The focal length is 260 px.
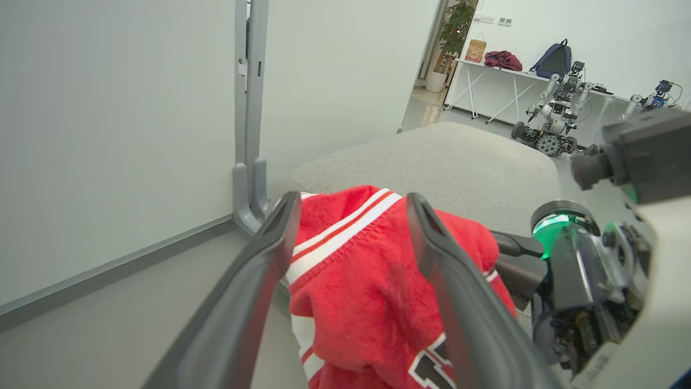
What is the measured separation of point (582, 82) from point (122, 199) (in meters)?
4.005

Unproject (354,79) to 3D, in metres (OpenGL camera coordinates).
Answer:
(0.030, 0.473, -0.973)

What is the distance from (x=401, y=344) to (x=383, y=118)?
1273 mm

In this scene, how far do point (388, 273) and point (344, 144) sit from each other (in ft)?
3.409

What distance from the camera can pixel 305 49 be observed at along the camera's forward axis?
2.447 feet

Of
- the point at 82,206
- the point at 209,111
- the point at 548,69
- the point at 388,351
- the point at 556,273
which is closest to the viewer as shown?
the point at 388,351

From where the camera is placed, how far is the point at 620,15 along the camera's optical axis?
254.7 cm

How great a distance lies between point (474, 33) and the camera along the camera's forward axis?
364.9cm

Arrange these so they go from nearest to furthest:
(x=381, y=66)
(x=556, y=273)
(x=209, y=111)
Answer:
(x=556, y=273)
(x=209, y=111)
(x=381, y=66)

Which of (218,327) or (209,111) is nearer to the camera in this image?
(218,327)

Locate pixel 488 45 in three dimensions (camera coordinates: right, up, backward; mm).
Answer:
(1975, 2240, -3571)

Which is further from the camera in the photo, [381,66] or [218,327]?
[381,66]

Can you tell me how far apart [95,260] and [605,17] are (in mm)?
4530

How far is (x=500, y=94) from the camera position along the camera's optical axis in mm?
3521

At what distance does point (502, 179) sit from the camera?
25.20 inches

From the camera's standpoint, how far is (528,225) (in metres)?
0.461

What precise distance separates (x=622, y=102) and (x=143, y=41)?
3.997 m

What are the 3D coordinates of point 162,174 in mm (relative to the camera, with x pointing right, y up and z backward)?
(-422, 74, -594)

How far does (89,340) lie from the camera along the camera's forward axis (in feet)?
1.606

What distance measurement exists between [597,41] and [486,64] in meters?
1.184

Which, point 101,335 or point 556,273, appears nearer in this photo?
point 556,273

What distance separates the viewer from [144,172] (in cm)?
56.3

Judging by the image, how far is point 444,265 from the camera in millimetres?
78
